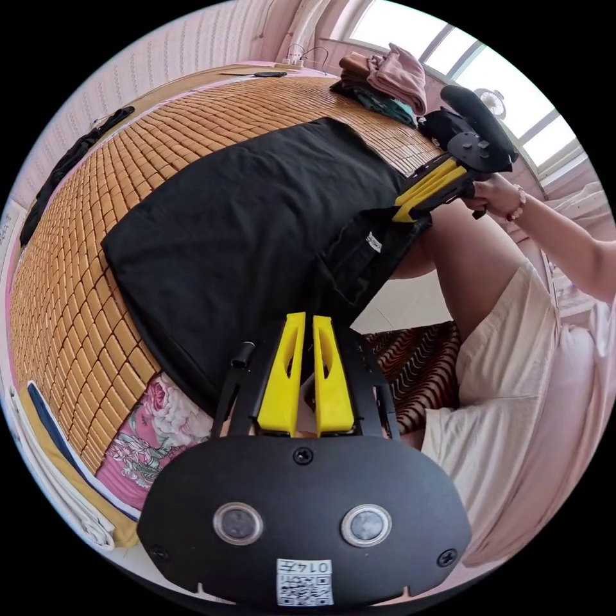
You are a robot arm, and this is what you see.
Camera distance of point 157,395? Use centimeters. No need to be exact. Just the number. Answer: 14
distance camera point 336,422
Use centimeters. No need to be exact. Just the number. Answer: 6
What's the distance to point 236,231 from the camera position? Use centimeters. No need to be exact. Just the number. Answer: 19
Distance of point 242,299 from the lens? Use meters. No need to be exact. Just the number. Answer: 0.18
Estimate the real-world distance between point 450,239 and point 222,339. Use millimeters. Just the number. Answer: 427
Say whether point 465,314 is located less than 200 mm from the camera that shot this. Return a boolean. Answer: false
